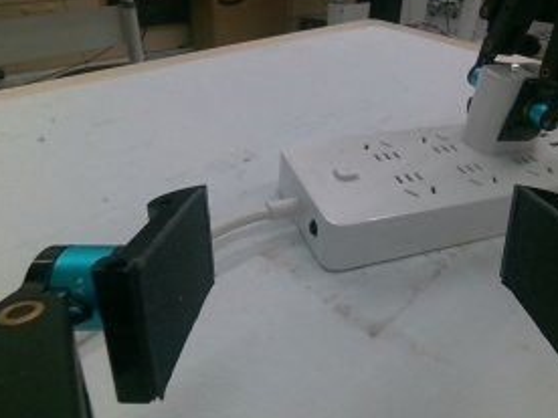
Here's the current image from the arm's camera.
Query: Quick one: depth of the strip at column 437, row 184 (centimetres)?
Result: From the lens, the strip at column 437, row 184 is about 23.5 centimetres away.
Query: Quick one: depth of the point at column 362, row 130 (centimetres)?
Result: From the lens, the point at column 362, row 130 is about 35.5 centimetres away.
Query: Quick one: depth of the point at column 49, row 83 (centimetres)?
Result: From the lens, the point at column 49, row 83 is about 42.3 centimetres away.
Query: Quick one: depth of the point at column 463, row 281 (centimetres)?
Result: From the lens, the point at column 463, row 281 is about 21.5 centimetres away.
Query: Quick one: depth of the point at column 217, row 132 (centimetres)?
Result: From the lens, the point at column 217, row 132 is about 34.6 centimetres away.
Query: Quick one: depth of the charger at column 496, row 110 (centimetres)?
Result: From the lens, the charger at column 496, row 110 is about 25.3 centimetres away.
